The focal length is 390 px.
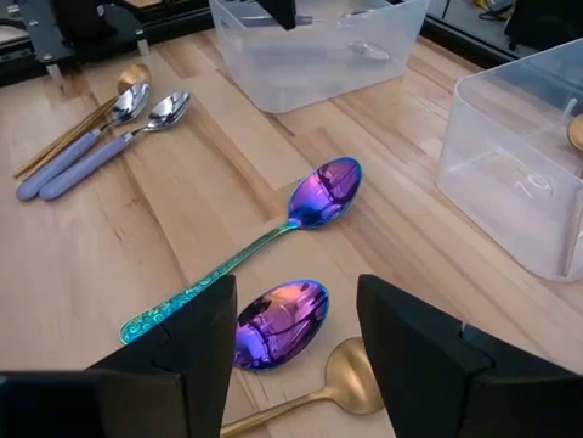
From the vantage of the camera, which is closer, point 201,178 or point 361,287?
point 361,287

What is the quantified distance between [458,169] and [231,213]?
0.170 m

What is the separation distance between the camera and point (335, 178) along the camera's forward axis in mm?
292

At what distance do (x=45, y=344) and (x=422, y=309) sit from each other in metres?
0.237

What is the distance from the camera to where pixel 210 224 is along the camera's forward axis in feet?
0.971

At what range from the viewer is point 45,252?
276mm

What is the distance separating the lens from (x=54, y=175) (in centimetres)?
32.5

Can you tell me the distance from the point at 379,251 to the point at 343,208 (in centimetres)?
4.0

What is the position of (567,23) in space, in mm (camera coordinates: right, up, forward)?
(1285, 909, 1919)

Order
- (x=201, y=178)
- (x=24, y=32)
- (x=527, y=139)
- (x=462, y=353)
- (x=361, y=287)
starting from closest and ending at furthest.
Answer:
1. (x=462, y=353)
2. (x=361, y=287)
3. (x=201, y=178)
4. (x=527, y=139)
5. (x=24, y=32)

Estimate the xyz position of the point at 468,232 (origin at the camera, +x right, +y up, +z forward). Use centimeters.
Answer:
(12.8, -1.0, 29.5)

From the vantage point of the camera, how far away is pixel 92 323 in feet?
0.791

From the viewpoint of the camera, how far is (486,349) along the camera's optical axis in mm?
68

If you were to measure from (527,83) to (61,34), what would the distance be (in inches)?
19.20

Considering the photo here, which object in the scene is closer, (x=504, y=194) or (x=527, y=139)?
(x=504, y=194)

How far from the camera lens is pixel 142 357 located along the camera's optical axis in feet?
0.197

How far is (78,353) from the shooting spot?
0.747 ft

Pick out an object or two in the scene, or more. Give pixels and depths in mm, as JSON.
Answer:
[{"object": "iridescent purple-blue spoon", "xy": [281, 325], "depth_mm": 217}, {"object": "gold spoon", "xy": [332, 380], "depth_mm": 215}]
